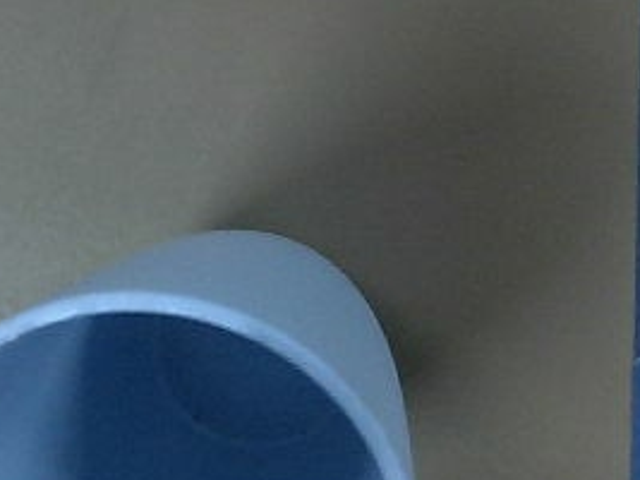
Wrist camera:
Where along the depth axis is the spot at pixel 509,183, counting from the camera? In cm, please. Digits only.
24.3
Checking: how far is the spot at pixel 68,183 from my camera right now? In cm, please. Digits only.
25.3
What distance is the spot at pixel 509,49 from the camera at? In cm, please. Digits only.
23.7
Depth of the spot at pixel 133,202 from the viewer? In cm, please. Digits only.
25.2
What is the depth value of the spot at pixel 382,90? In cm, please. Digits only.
24.1
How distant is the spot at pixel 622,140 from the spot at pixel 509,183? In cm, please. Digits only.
2.6
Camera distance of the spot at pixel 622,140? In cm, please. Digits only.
23.9
